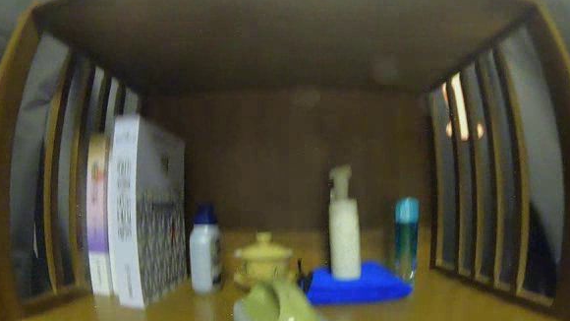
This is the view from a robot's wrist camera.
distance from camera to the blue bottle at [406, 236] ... 40.7cm.
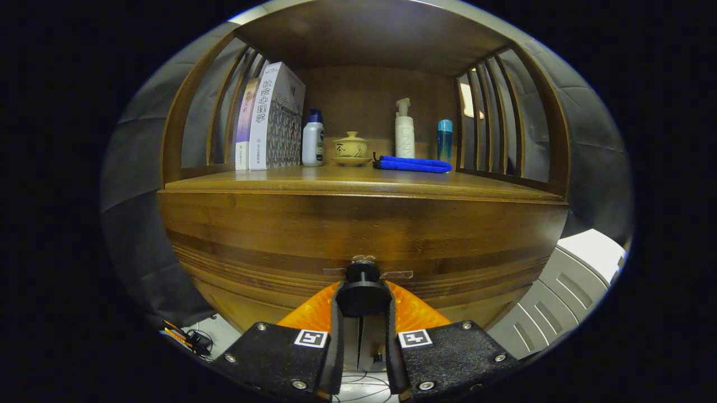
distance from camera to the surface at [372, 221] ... 13.6cm.
